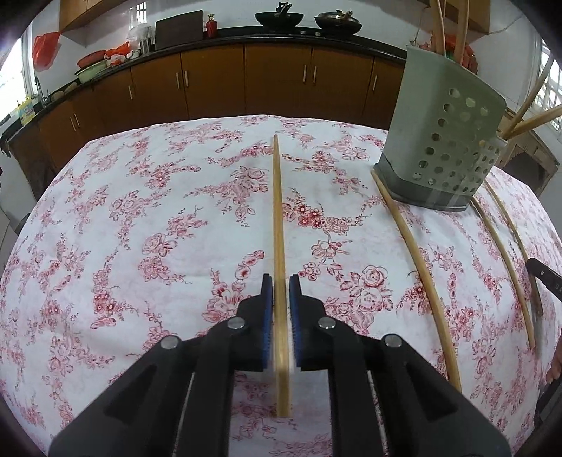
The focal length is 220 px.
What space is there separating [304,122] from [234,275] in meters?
0.244

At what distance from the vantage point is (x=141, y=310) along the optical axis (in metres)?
0.112

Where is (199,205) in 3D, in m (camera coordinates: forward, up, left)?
(0.172, 0.021, 0.068)

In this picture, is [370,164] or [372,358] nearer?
[372,358]

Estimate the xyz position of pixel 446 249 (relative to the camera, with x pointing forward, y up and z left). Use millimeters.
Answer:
(153, -18, -152)

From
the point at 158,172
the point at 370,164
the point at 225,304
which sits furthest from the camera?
the point at 370,164

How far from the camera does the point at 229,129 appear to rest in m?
0.262

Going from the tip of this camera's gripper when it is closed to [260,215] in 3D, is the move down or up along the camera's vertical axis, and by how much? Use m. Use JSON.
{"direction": "up", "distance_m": 0.046}

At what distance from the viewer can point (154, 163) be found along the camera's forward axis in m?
0.212

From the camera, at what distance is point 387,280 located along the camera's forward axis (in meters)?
0.136

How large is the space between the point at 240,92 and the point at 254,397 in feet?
4.532

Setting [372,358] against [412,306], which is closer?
[372,358]

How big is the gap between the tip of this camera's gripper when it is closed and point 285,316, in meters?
0.020

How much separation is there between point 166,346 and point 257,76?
1343mm

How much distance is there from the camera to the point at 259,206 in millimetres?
174

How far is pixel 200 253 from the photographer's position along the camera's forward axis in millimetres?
143

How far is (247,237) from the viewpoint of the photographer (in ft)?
0.504

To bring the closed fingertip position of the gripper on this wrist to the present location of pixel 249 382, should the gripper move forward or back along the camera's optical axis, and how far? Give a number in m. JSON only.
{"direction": "back", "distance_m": 0.037}

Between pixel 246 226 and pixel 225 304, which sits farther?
pixel 246 226

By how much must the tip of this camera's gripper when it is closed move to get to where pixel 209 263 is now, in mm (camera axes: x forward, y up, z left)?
(8, 12, 47)

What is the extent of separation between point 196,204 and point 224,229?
0.039 meters

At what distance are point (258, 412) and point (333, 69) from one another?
1404 mm

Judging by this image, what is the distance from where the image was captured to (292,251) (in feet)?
0.485

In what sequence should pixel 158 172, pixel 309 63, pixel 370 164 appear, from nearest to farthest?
pixel 158 172 < pixel 370 164 < pixel 309 63

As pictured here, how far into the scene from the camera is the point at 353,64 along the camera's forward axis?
3.093 ft

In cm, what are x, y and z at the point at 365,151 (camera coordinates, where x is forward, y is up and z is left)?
(24.3, 9.8, -10.6)

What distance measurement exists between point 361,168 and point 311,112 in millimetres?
1217
